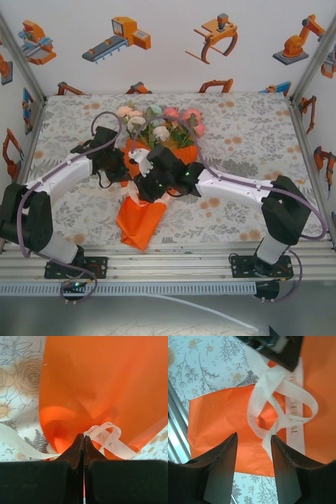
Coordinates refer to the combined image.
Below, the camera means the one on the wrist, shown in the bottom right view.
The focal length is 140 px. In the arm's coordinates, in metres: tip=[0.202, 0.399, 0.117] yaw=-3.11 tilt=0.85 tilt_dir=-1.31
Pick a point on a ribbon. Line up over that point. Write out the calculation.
Ribbon: at (295, 424)
Where the gripper would land: (264, 430)
Gap right in the picture ≈ 0.046 m
Gap up in the picture ≈ 0.011 m
Picture right, in the arm's axes = (cos(yaw), sin(yaw)) = (cos(-3.11), sin(-3.11)) = (-1.000, -0.032)
Picture up, in the arm's axes = (-sin(yaw), cos(yaw)) = (0.032, -1.000)
Move = gap right × picture right + gap up × picture up = 0.046 × (-1.000, -0.032) + 0.011 × (0.032, -1.000) = (-0.046, -0.012) m
New position = tip + move = (0.202, 0.399) + (-0.046, -0.012) = (0.156, 0.387) m
Distance to move = √((-0.046)² + (-0.012)²) = 0.048 m
Lined up already (within 0.02 m)? 0.048 ≥ 0.02, so no
